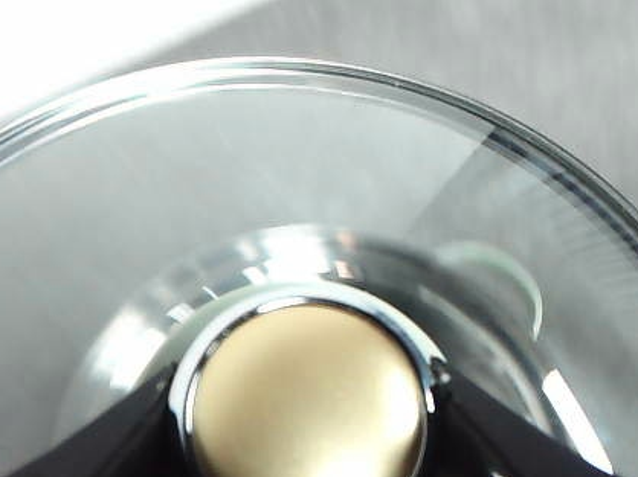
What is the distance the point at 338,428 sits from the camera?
0.104 metres

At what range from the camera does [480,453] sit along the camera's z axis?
0.317 feet

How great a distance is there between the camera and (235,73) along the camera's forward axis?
20.5cm

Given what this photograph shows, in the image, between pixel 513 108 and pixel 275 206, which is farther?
pixel 513 108

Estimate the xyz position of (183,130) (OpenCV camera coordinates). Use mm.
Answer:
(-40, -32, 204)

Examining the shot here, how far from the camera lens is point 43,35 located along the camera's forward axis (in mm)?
582

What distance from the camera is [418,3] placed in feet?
2.495

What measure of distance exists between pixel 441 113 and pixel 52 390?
0.133m

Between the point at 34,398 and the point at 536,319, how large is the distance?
0.136 meters

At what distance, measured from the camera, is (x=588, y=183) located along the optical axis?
7.54 inches

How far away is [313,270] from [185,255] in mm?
37

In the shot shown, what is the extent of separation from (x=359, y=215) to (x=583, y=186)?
0.062 meters

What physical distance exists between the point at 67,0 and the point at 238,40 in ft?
0.588

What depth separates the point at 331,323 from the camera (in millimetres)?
111

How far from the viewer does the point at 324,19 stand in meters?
0.734

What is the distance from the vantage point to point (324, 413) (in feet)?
0.343

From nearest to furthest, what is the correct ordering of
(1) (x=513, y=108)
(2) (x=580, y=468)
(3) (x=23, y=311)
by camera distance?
(2) (x=580, y=468) → (3) (x=23, y=311) → (1) (x=513, y=108)

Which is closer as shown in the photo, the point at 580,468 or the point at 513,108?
the point at 580,468

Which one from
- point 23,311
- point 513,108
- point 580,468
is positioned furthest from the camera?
point 513,108

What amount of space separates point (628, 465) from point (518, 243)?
0.210 ft

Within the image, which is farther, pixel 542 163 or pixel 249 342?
pixel 542 163

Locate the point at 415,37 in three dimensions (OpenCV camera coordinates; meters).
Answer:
(0.101, -0.210, 0.727)

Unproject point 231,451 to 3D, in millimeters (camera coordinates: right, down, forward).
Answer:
(-13, 31, 102)
